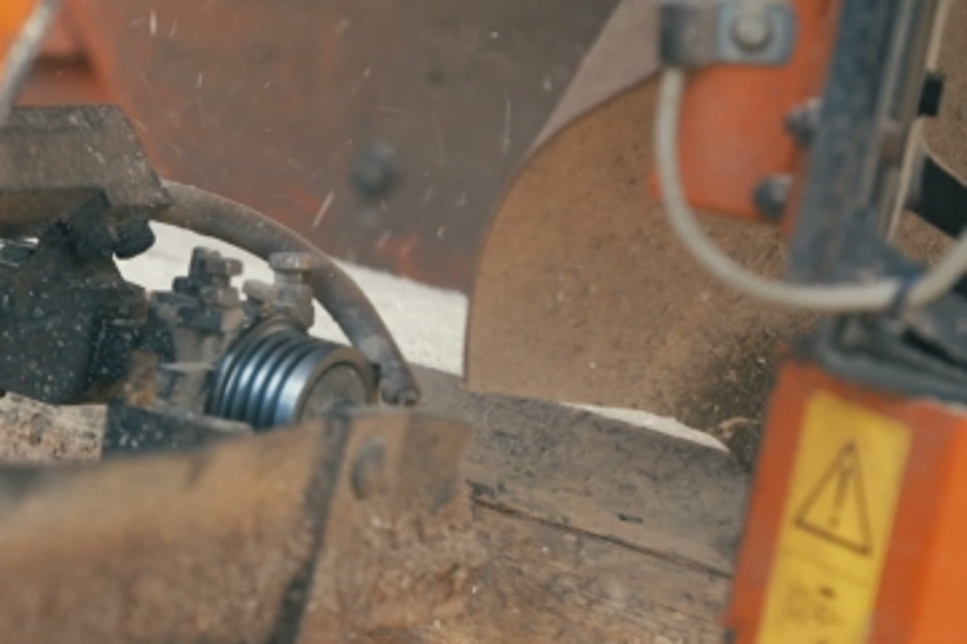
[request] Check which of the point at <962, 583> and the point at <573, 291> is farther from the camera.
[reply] point at <573, 291>
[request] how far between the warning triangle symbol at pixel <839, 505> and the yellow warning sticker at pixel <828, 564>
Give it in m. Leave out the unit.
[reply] 0.03
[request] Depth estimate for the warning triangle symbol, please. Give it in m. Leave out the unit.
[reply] 1.26
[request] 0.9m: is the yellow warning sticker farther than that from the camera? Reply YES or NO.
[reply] YES
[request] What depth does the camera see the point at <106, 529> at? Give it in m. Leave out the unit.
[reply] 1.26
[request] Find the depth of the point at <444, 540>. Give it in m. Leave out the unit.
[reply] 1.44
